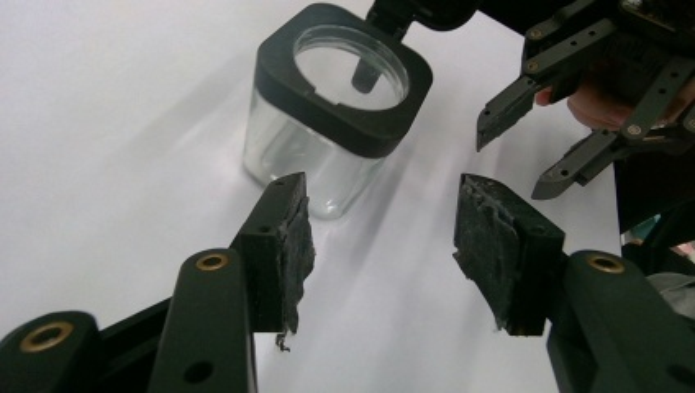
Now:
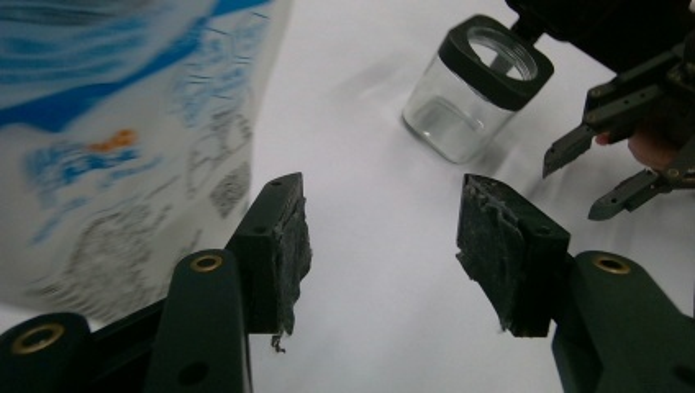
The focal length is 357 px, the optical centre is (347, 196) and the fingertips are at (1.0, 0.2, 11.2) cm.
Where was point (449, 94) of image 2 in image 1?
[297, 132]
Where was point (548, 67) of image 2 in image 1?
[423, 74]
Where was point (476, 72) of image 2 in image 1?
[312, 111]
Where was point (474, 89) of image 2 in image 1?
[319, 133]
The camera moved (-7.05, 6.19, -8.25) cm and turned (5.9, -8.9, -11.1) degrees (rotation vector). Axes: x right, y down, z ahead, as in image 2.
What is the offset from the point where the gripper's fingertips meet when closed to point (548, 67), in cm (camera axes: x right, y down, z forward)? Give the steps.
Same point in image 1: (423, 74)
Lens distortion: small
Corrected for the turn = (423, 74) rotated by (-5.9, 8.9, 11.1) degrees = (500, 131)
Shift in y = 131 - 67 = 64 px
Pixels from centre = 131 - 196 = -65 px
Depth = (focal length * move down - pixels from centre * move ahead) / shift = (357 * 6.19 - (-65) * (-8.25)) / 64 = (2209.83 - 536.25) / 64 = 1673.58 / 64 = 26.1 cm
Right of the camera = (x - centre x) * depth / focal length = (548 - 347) * 26.1 / 357 = 14.7 cm
Down from the camera = (y - centre y) * depth / focal length = (67 - 196) * 26.1 / 357 = -9.4 cm
Offset = (right, down, depth) - fingertips = (14.7, -9.4, 26.1) - (1.0, 0.2, 11.2) = (13.7, -9.6, 14.9) cm
Between the fingers? no
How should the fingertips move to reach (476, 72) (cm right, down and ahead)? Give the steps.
Same point in image 1: (312, 111)
Lens distortion: small
Corrected for the turn = (312, 111) rotated by (-5.9, 8.9, 11.1) degrees = (381, 149)
Shift in x = 381 - 476 = -95 px
Pixels from centre = 381 - 347 = 34 px
Depth = (focal length * move right - pixels from centre * move ahead) / shift = (357 * (-7.05) - 34 * (-8.25)) / (-95) = (-2516.85 - (-280.5)) / (-95) = -2236.35 / (-95) = 23.5 cm
Right of the camera = (x - centre x) * depth / focal length = (476 - 347) * 23.5 / 357 = 8.5 cm
Down from the camera = (y - centre y) * depth / focal length = (72 - 196) * 23.5 / 357 = -8.2 cm
Offset = (right, down, depth) - fingertips = (8.5, -8.2, 23.5) - (1.0, 0.2, 11.2) = (7.5, -8.4, 12.3) cm
Between the fingers? no
